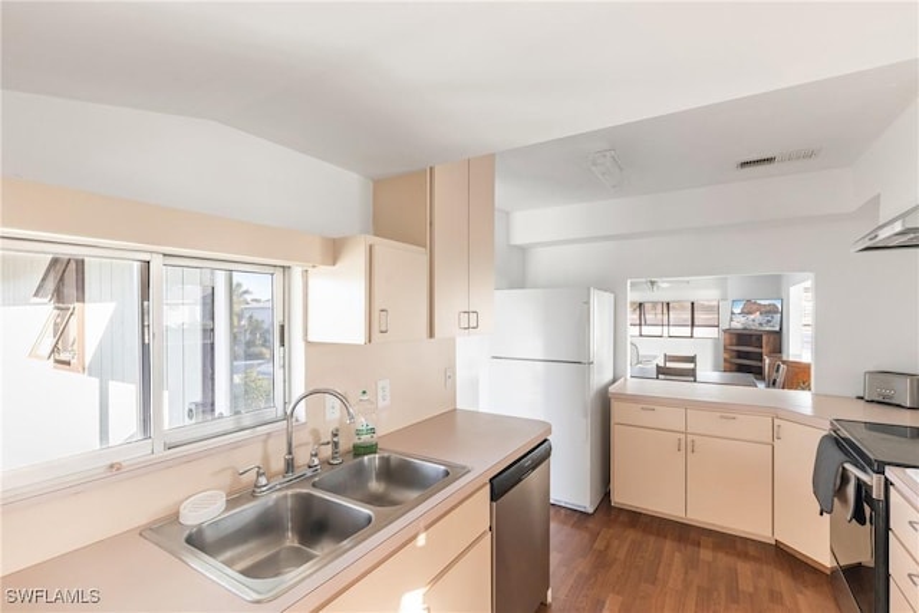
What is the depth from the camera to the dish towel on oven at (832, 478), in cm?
190.1
